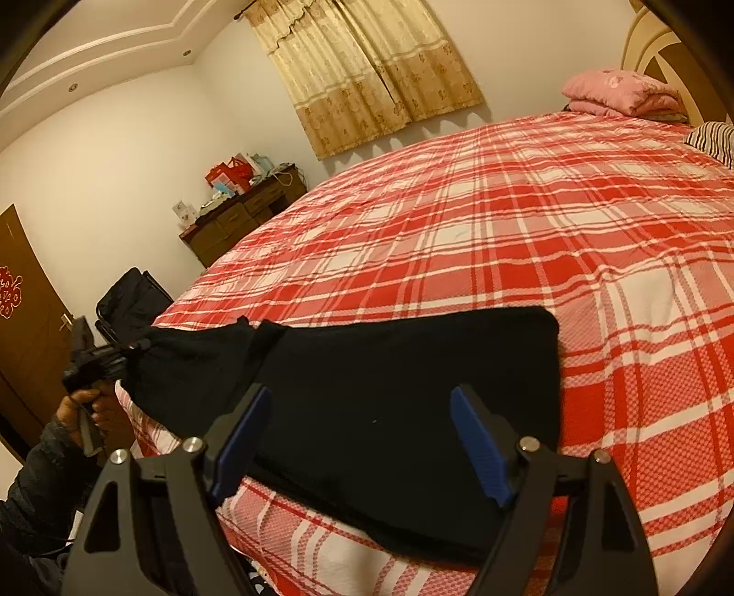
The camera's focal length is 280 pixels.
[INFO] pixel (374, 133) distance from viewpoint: 1956 mm
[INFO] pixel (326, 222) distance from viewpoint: 603 mm
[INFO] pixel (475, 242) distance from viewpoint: 265 mm
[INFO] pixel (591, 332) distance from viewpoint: 124 mm
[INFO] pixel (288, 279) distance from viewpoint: 421 mm
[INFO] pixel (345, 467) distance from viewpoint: 136 mm
